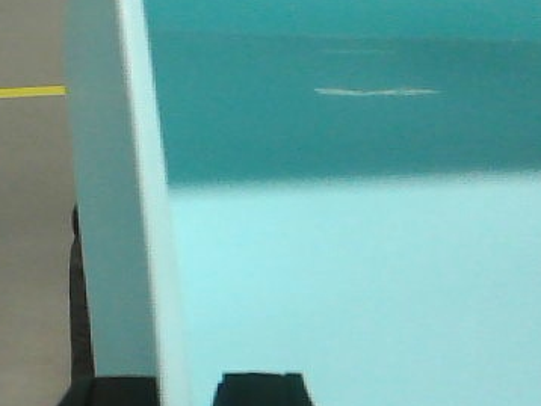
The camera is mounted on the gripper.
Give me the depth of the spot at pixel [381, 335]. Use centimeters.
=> Roughly 23.9cm.
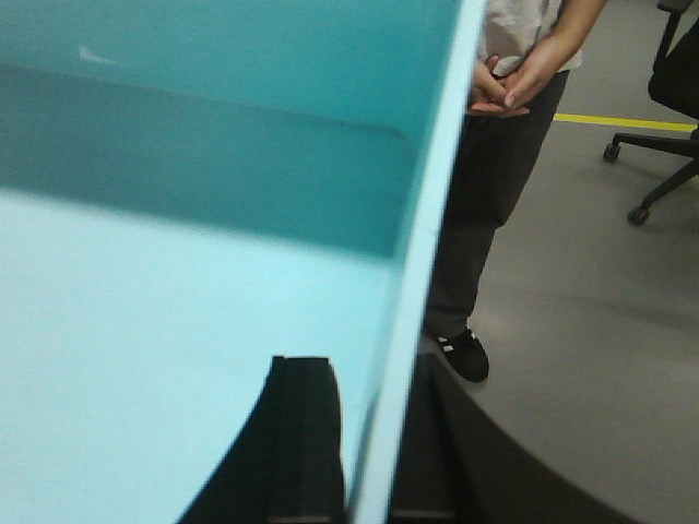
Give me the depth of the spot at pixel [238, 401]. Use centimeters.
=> Roughly 22.8cm.
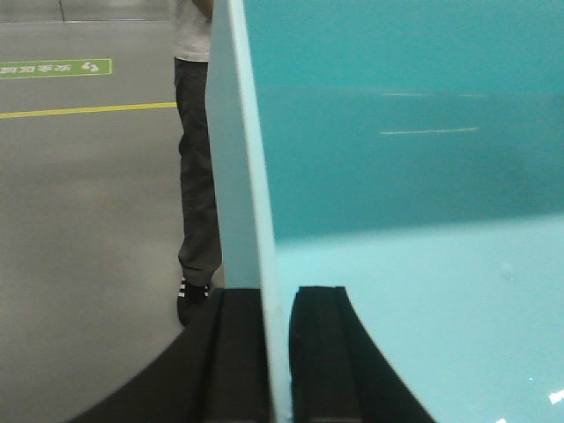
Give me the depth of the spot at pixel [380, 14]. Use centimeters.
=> Roughly 23.4cm.
